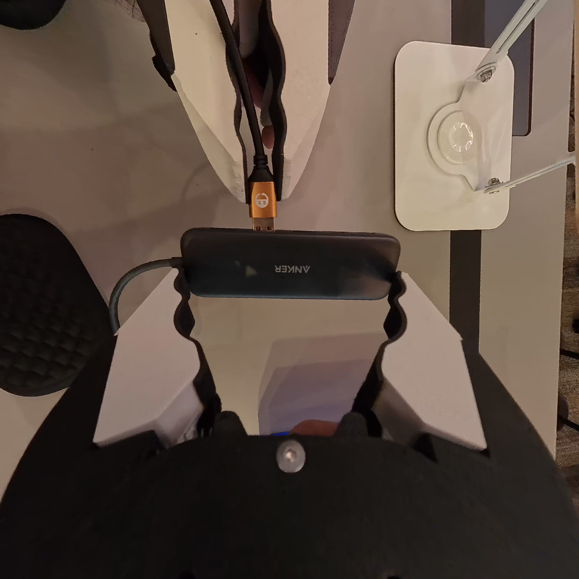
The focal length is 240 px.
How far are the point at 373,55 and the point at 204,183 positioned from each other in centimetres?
25.6

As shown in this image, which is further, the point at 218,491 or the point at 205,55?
the point at 205,55

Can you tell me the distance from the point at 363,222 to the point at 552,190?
0.943 ft

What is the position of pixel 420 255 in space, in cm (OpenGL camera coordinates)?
(17.6, 4.5, -32.6)

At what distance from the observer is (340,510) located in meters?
0.043

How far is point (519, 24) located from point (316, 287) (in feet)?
1.129

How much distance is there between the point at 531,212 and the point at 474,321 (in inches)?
6.83

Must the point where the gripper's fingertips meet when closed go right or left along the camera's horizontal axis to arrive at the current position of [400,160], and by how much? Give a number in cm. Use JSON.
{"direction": "right", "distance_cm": 14.0}

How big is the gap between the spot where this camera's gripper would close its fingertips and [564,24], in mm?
533

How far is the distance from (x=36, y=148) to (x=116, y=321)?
0.779 feet

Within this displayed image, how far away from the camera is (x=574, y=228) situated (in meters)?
1.222

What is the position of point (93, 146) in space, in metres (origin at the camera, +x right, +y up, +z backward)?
(-0.210, 0.153, -0.260)

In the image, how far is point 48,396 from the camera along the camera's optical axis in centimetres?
27.3

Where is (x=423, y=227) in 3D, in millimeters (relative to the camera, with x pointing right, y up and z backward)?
(176, 82, -318)

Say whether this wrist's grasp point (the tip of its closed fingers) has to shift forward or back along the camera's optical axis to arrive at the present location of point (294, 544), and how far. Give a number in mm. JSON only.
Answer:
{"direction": "back", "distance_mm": 113}

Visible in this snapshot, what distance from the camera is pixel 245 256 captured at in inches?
5.18

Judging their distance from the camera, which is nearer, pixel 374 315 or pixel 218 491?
pixel 218 491

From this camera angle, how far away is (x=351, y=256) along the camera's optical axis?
0.134 meters

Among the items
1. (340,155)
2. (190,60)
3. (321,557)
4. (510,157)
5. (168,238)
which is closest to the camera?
(321,557)

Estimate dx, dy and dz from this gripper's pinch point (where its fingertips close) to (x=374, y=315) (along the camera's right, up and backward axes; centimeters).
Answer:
(11.3, -4.9, -17.1)

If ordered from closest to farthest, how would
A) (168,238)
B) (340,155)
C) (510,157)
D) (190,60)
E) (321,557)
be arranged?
1. (321,557)
2. (190,60)
3. (168,238)
4. (340,155)
5. (510,157)

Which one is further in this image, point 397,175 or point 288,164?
point 397,175

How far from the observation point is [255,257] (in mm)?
132

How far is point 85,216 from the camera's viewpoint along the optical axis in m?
0.264

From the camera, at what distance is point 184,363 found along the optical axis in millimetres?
74

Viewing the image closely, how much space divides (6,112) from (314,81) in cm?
33.9

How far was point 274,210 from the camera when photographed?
125 millimetres
